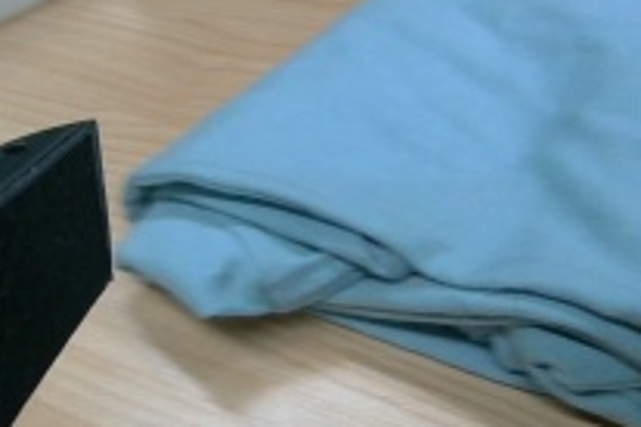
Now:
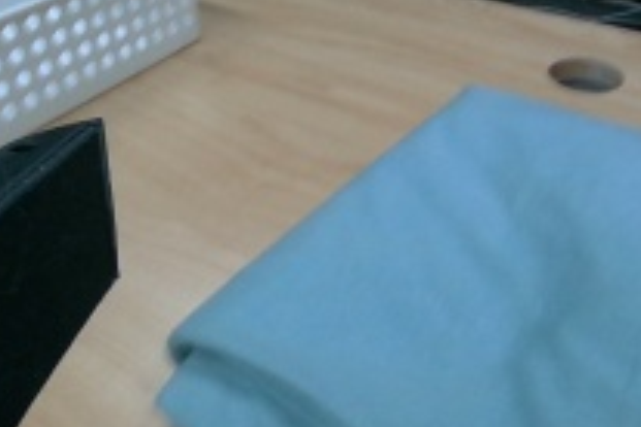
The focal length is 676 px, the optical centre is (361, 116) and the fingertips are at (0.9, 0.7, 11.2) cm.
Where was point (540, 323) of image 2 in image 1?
[558, 114]
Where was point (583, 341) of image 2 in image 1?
[613, 116]
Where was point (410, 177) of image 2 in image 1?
[383, 21]
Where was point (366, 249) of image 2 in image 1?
[346, 81]
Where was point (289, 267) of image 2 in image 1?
[261, 104]
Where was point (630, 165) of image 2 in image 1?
out of view
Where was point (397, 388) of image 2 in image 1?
[406, 193]
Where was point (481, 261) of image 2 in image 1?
[478, 75]
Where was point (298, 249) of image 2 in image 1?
[268, 89]
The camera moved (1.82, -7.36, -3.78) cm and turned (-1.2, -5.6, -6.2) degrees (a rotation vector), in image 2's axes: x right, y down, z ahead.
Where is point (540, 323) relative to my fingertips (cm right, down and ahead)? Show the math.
Match in image 1: (558, 114)
Lens distortion: small
Corrected for the turn = (558, 114) rotated by (1.2, 5.6, 6.2) degrees = (632, 125)
Shift in y = 125 - 323 = -198 px
Pixels from centre = 125 - 116 = 9 px
Depth = (focal length × move down - pixels from centre × move ahead) / shift = (676 × (-7.36) - 9 × (-3.78)) / (-198) = (-4975.36 - (-34.02)) / (-198) = -4941.34 / (-198) = 25.0 cm
Right of the camera = (x - centre x) × depth / focal length = (540 - 361) × 25.0 / 676 = 6.6 cm
Down from the camera = (y - centre y) × depth / focal length = (323 - 116) × 25.0 / 676 = 7.7 cm
From the fingertips = (right, down, depth) - fingertips = (6.6, 7.7, 25.0) - (0.9, 0.7, 11.2) = (5.7, 7.0, 13.8) cm
Would the fingertips close on that exact spot? no
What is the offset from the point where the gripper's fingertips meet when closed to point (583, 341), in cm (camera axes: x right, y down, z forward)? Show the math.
Match in image 1: (613, 116)
Lens distortion: small
Corrected for the turn = (613, 116) rotated by (1.2, 5.6, 6.2) degrees = (690, 134)
Shift in y = 134 - 341 = -207 px
Pixels from centre = 134 - 116 = 18 px
Depth = (focal length × move down - pixels from centre × move ahead) / shift = (676 × (-7.36) - 18 × (-3.78)) / (-207) = (-4975.36 - (-68.04)) / (-207) = -4907.32 / (-207) = 23.7 cm
Right of the camera ≈ 7.9 cm
Down from the camera ≈ 8.0 cm
From the fingertips = (right, down, depth) - fingertips = (7.9, 8.0, 23.7) - (0.9, 0.7, 11.2) = (7.0, 7.3, 12.5) cm
Would the fingertips close on that exact spot? no
